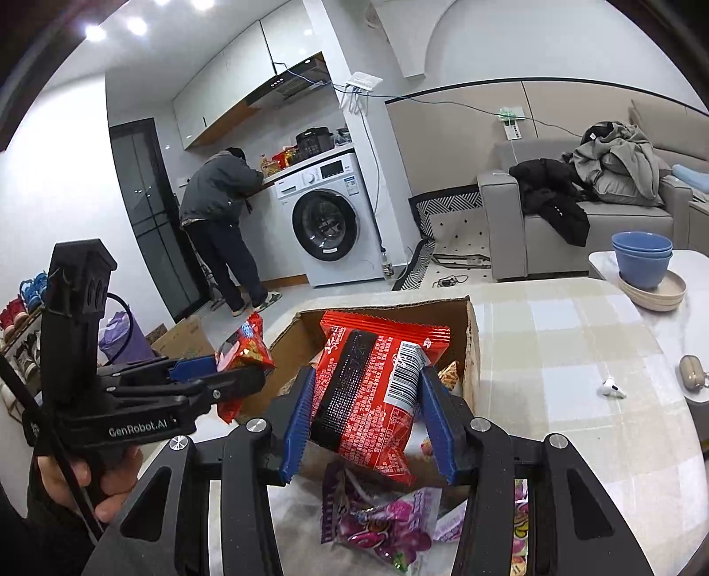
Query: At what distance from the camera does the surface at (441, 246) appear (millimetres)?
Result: 2165 millimetres.
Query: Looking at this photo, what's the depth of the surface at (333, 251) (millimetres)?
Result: 1971 millimetres.
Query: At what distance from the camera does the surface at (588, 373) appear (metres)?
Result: 0.238 metres.
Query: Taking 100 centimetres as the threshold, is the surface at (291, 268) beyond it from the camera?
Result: Yes.
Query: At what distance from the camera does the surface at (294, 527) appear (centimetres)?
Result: 19.2 centimetres.
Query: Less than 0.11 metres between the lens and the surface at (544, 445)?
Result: Yes.
